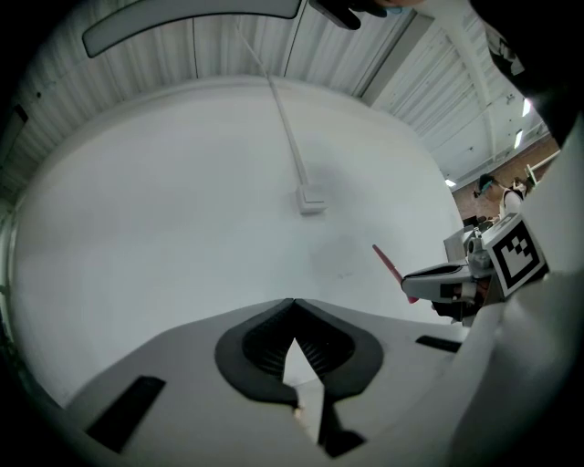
estimated depth of the spot at [379, 281] (centimetres): 44
the spot at [406, 168] distance from viewpoint (centimetres): 73
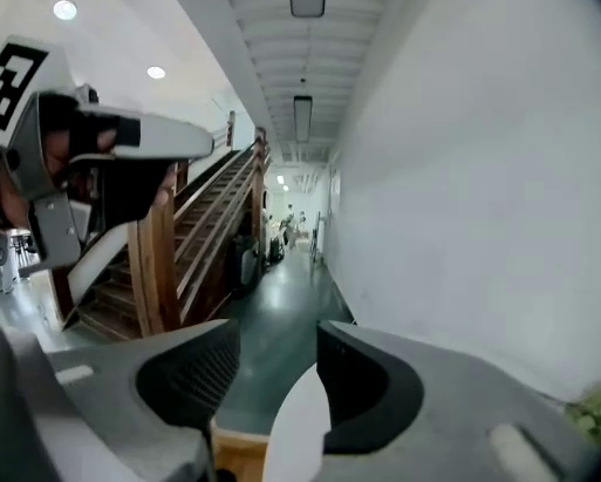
estimated depth of the spot at [293, 248] (centimetres): 442
the spot at [337, 233] distance from viewpoint (centimetres): 280
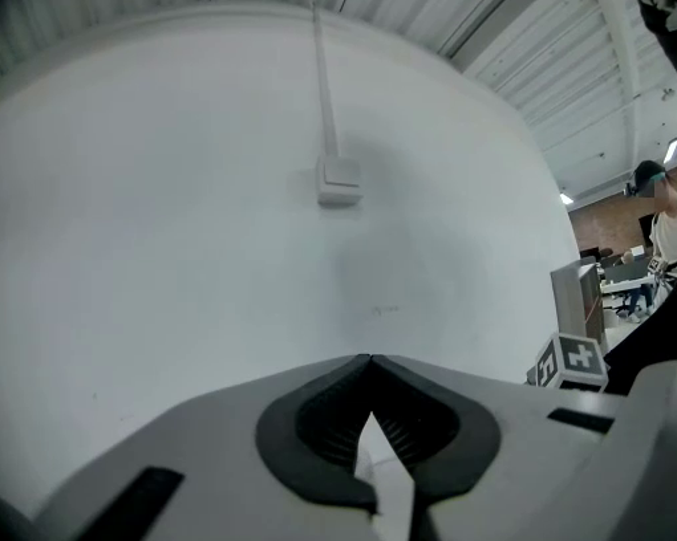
estimated depth of the spot at [430, 338] (centimetres): 39
the spot at [351, 291] distance from viewpoint (centimetres): 36
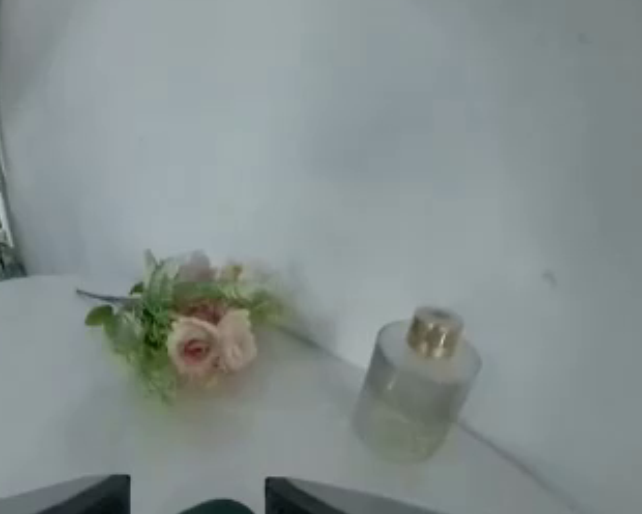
estimated depth of the spot at [222, 255] (centimetres): 36
the bottle at [419, 384] distance from viewpoint (centimetres): 18
